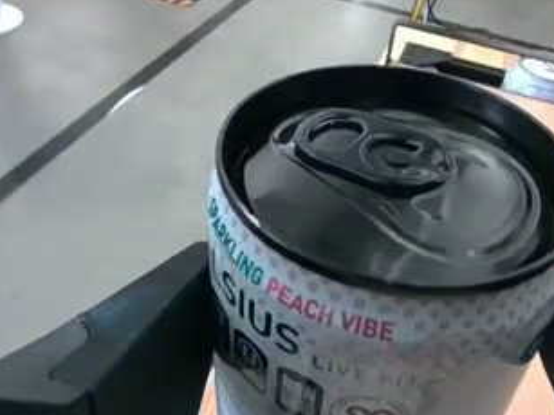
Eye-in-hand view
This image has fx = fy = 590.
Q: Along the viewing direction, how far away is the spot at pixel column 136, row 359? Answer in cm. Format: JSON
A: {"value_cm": 7.1}
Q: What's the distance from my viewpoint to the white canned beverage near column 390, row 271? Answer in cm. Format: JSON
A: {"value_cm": 7.6}
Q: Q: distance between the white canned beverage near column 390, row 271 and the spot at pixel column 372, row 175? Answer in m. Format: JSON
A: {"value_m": 0.017}
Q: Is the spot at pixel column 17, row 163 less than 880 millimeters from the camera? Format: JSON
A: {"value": false}
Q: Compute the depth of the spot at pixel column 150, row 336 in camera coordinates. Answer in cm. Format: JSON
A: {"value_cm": 7.5}
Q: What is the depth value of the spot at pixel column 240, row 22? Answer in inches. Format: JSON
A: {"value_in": 105.1}
